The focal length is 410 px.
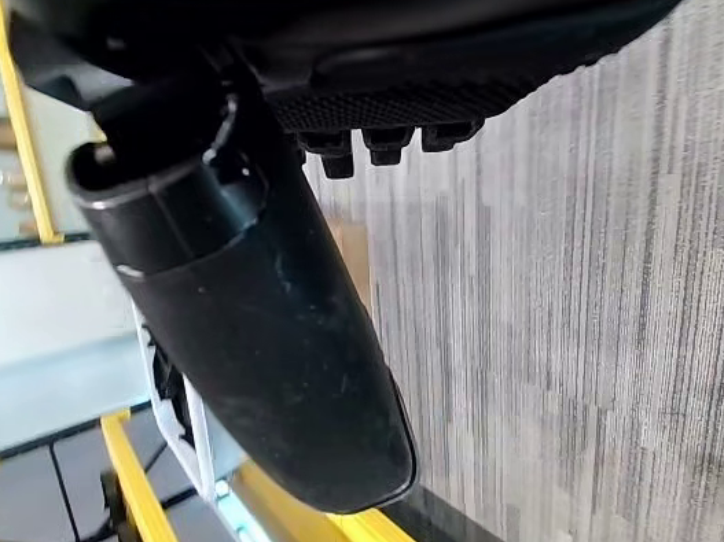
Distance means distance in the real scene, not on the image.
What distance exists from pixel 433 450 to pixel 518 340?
0.395m

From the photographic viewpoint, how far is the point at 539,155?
67.4cm

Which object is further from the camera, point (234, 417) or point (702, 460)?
point (702, 460)

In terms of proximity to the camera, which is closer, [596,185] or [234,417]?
[234,417]

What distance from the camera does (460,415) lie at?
899 mm

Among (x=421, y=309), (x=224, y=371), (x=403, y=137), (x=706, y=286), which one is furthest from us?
(x=421, y=309)

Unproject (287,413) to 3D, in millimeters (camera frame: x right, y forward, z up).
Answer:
(-12, 65, -23)

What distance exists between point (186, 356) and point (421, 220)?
2.793 ft

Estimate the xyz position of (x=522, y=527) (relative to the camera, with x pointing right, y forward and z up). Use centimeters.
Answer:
(31.7, 82.7, -51.2)

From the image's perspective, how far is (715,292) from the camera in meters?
0.538

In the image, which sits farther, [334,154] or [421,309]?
[421,309]

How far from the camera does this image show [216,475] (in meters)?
0.823

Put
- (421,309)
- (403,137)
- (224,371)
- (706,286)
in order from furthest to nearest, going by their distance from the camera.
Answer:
(421,309)
(706,286)
(403,137)
(224,371)

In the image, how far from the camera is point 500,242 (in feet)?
2.468

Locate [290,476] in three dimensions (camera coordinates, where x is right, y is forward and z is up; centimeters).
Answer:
(-1.3, 7.4, -3.8)

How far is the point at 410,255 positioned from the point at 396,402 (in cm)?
86.0

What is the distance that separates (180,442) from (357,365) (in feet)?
3.605

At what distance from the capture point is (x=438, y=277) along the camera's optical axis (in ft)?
2.877

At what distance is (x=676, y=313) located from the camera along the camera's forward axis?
1.877 feet

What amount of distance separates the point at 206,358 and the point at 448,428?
966 millimetres

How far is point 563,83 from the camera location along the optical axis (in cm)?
62.6

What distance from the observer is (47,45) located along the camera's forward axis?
0.047 m

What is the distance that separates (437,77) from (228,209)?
0.036m
